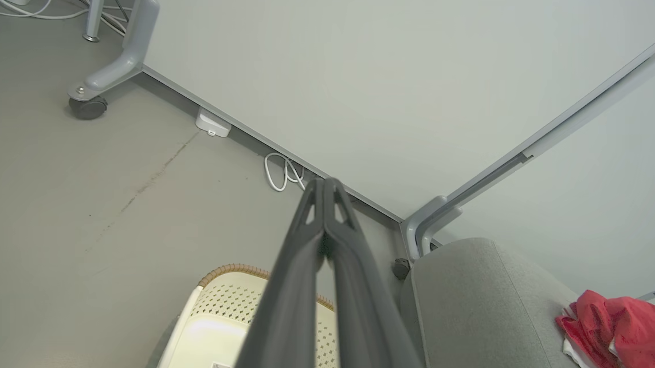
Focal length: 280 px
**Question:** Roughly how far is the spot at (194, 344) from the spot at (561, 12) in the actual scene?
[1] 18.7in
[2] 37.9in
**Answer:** 2

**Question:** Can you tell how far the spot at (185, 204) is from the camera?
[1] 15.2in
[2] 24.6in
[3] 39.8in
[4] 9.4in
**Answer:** 2

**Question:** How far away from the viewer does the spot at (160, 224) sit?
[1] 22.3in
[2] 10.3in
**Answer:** 1

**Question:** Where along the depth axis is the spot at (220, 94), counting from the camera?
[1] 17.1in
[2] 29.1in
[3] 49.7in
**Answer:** 2

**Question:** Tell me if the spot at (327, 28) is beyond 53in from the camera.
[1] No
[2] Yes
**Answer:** 1

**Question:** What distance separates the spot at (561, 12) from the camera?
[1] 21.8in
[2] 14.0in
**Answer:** 1

